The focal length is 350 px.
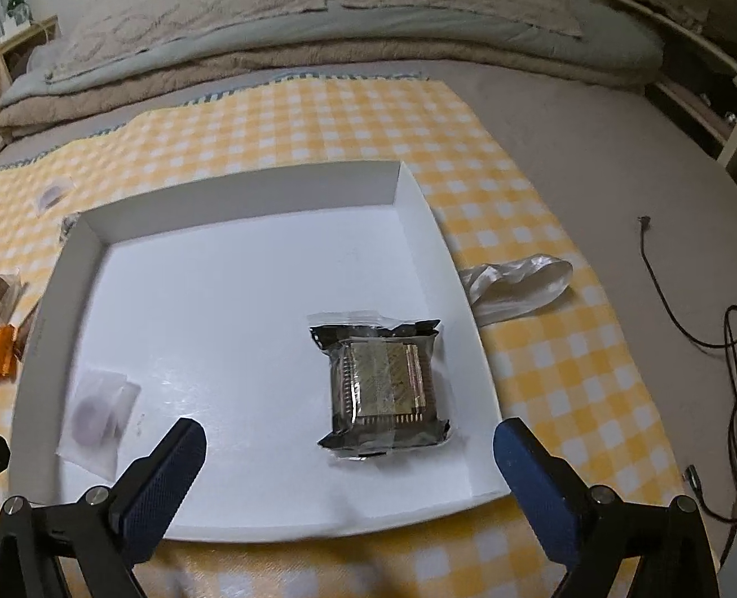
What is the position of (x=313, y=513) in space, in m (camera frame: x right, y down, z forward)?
(-0.030, 0.124, 0.172)

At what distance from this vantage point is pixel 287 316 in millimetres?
245

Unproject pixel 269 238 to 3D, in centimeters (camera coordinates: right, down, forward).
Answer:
(-8.4, -5.3, 28.7)

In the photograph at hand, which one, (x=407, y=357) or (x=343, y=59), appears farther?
(x=343, y=59)

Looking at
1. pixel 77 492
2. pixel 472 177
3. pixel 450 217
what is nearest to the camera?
pixel 77 492

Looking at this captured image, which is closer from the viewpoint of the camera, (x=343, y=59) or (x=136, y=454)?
(x=136, y=454)

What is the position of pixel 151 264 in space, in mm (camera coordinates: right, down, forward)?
(-192, -34, 266)

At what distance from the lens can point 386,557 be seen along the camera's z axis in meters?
0.157

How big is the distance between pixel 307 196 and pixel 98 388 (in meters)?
0.237

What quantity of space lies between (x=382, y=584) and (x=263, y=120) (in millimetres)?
497

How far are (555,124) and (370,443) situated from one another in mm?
609

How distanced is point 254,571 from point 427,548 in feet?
0.333

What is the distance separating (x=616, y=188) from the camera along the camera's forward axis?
40.8cm

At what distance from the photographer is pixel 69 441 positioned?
171 mm

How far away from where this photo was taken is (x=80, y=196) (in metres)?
0.333

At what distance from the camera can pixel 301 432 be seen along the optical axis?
200mm

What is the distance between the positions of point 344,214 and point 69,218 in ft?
1.050

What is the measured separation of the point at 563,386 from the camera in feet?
0.731

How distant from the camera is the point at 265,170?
0.887ft

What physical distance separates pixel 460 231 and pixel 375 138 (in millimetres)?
173

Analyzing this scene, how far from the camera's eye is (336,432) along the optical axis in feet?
0.607

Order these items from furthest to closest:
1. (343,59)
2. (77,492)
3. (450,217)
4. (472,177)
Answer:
(343,59), (472,177), (450,217), (77,492)

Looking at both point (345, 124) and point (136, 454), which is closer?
point (136, 454)
